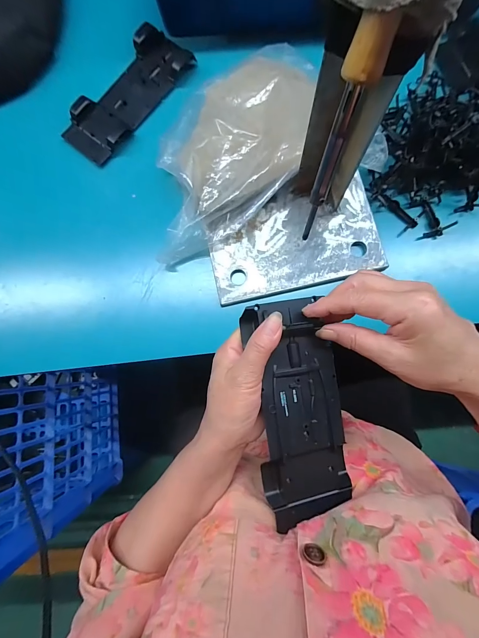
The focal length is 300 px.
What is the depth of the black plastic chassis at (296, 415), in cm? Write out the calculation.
Endpoints: (280, 301), (312, 517)
Real size ≈ 18.8 cm
Apparent size = √((312 − 280)² + (517 − 301)²) = 218 px
Distance from the camera = focal length × real size ÷ apparent size = 300 × 18.8 ÷ 218 = 25.9 cm
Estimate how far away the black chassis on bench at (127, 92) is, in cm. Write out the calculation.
Endpoints: (171, 41), (76, 150)
Real size ≈ 19.0 cm
Apparent size = √((171 − 76)² + (150 − 41)²) = 145 px
Distance from the camera = focal length × real size ÷ apparent size = 300 × 19.0 ÷ 145 = 39.3 cm
